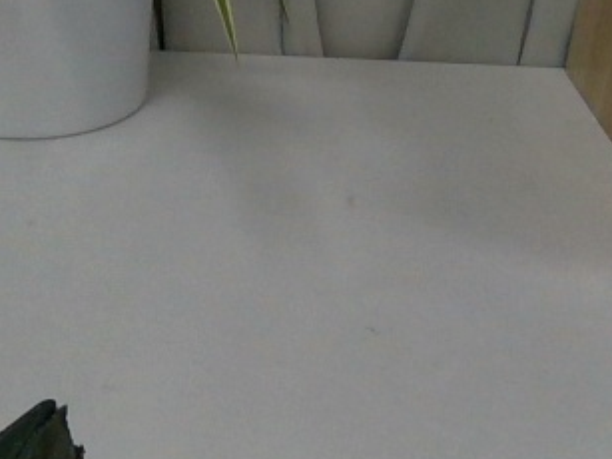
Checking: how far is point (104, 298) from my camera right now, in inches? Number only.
14.9
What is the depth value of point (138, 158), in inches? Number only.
19.7
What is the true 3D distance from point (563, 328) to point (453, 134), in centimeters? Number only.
21.4
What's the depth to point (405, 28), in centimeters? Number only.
65.2
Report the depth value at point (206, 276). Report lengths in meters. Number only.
0.395
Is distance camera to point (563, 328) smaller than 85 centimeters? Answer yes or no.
yes
